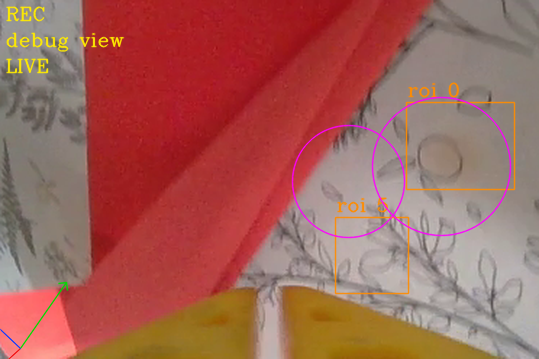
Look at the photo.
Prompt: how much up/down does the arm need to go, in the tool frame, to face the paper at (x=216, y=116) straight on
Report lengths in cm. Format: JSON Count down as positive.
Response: {"down_cm": -0.9}

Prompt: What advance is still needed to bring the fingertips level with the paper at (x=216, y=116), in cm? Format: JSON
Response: {"result_cm": 5.7}

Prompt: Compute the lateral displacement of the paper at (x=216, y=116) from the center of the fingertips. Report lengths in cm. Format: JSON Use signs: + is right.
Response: {"right_cm": -1.2}

